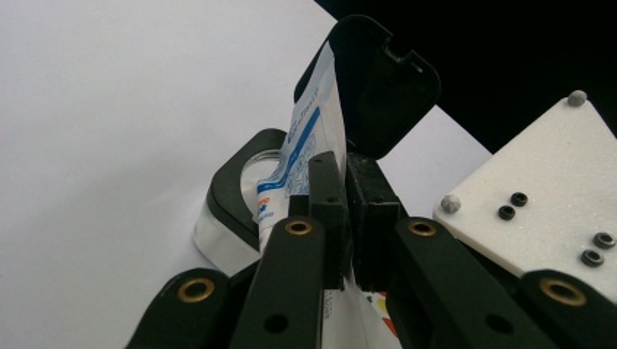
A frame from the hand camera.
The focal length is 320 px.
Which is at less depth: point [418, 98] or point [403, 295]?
point [403, 295]
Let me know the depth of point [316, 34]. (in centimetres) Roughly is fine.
45 cm
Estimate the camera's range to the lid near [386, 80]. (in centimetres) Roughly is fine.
18 cm
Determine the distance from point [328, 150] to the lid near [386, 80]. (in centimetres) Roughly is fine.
8 cm
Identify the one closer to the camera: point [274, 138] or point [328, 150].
point [328, 150]
